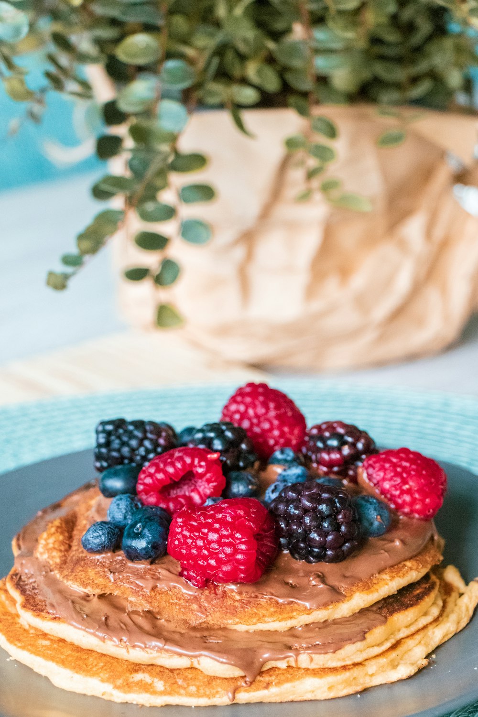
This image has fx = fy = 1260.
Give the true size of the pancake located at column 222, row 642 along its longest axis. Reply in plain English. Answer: Somewhere around 85 millimetres.
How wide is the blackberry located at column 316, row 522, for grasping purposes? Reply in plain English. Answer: Something like 20 millimetres.
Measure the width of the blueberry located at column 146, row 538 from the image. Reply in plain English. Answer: Just about 11 millimetres.
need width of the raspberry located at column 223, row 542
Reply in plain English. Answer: 23 millimetres wide.
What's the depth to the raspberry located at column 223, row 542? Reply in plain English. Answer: Approximately 261 millimetres.
